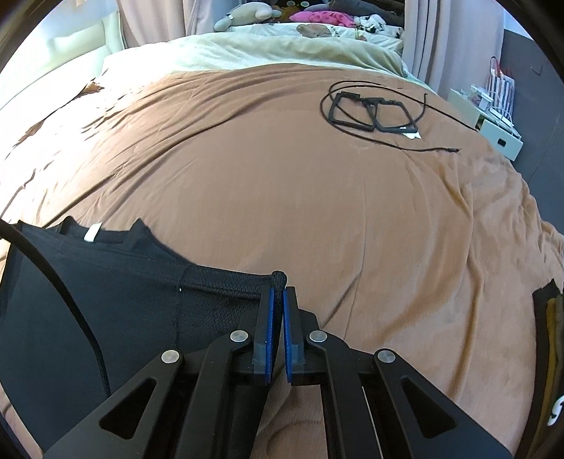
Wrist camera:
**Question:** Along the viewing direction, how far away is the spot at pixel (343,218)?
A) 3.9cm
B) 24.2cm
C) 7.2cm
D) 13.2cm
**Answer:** B) 24.2cm

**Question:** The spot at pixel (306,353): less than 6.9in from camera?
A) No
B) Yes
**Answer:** B) Yes

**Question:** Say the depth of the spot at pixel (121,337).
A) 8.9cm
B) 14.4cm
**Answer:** B) 14.4cm

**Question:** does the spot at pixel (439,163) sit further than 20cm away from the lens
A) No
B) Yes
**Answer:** B) Yes

